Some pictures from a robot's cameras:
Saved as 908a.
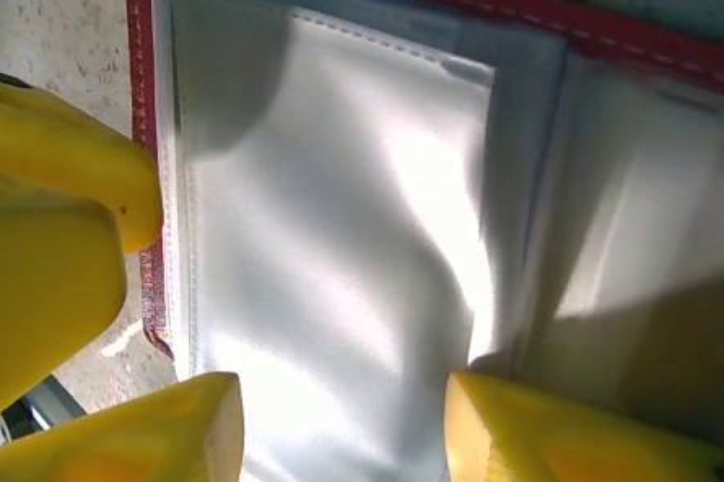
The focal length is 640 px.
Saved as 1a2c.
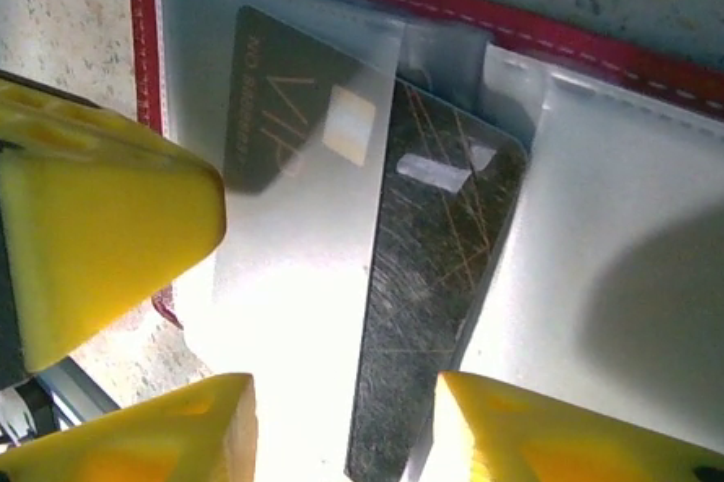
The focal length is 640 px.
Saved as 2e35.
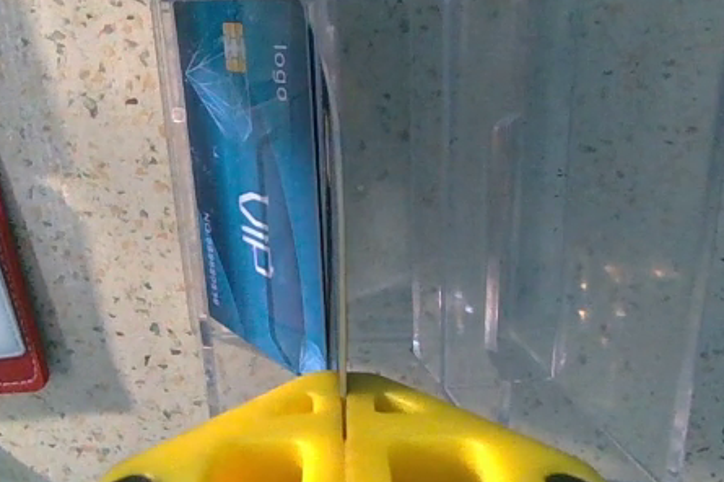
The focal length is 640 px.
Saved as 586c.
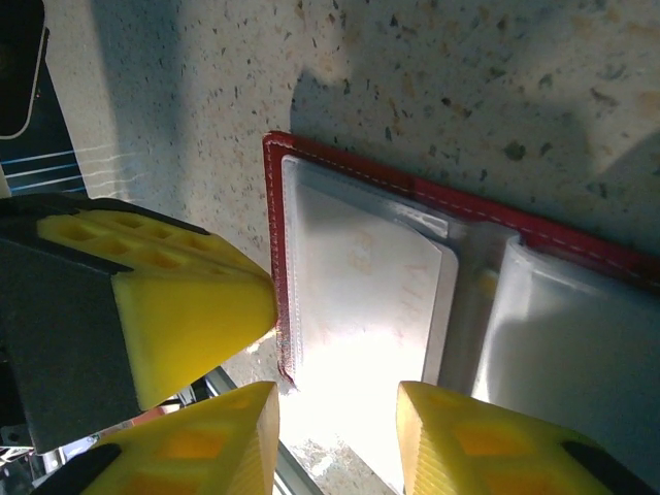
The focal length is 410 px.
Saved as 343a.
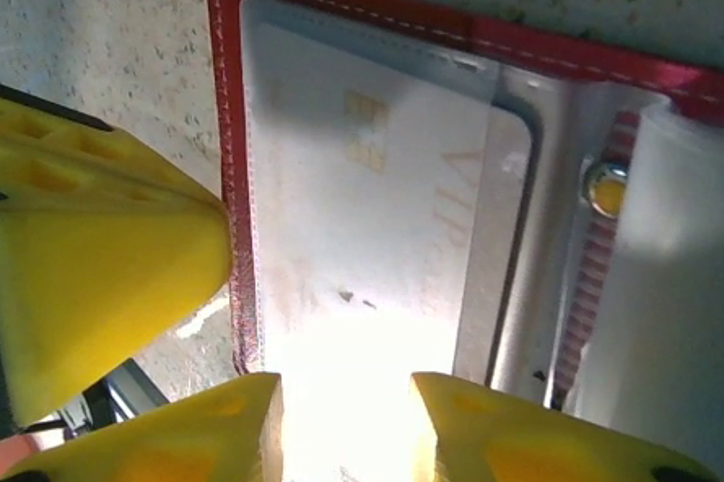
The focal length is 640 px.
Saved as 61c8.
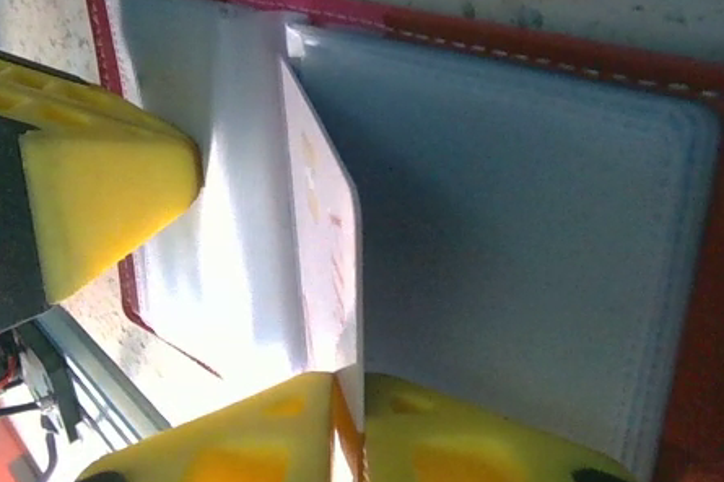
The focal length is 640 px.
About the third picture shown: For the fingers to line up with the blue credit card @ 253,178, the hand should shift 0.8 inches left.
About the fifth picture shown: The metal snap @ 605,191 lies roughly 1.9 inches from the fingertips.
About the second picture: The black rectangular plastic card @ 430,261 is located 1.0 inches from the end effector's fingertips.
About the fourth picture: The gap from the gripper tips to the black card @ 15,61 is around 5.1 inches.
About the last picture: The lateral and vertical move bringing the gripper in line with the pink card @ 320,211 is 0.1 inches left and 0.9 inches up.
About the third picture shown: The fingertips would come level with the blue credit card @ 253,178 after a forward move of 2.5 inches.
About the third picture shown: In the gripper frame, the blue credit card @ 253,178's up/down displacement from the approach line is 0.2 inches up.
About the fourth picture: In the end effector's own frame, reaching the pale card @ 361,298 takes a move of 0.3 inches right, 0.5 inches up and 0.9 inches forward.
